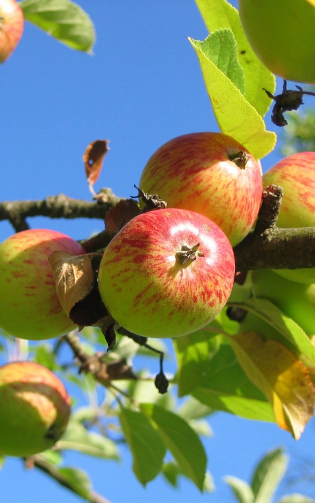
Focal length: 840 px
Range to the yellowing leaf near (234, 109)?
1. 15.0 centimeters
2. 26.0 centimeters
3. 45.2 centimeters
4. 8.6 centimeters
3. 45.2 centimeters
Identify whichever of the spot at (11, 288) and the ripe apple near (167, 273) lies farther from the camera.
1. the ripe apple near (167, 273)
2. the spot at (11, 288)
2. the spot at (11, 288)
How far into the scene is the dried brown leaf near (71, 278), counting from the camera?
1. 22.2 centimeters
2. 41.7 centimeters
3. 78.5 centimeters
2. 41.7 centimeters
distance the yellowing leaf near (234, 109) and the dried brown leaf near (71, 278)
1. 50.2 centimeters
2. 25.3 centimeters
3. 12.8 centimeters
3. 12.8 centimeters
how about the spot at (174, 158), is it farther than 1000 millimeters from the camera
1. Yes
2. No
2. No
